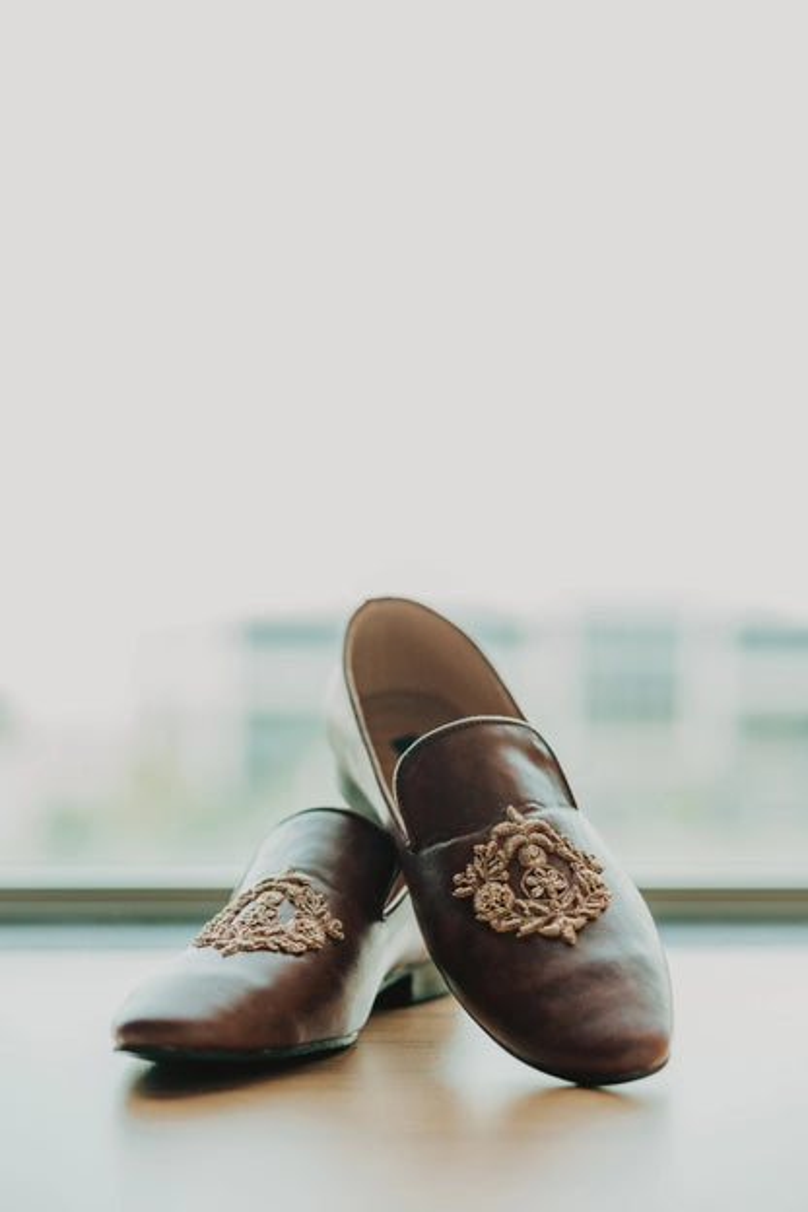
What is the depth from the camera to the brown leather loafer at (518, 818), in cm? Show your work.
Opposite edges: (355, 610), (643, 1078)
Real span parallel to the image plane ≈ 31.0 cm
Span in pixels = sqrt((643 - 355)^2 + (1078 - 610)^2) = 550 px
Focal length ≈ 1240 px
Distance from the camera = focal length * real span / span in pixels = 1240 * 31.0 / 550 = 69.9 cm
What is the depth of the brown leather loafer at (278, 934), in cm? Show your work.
Opposite edges: (132, 994), (444, 992)
Real span parallel to the image plane ≈ 18.2 cm
Span in pixels = sqrt((444 - 132)^2 + (994 - 992)^2) = 312 px
Distance from the camera = focal length * real span / span in pixels = 1240 * 18.2 / 312 = 72.3 cm
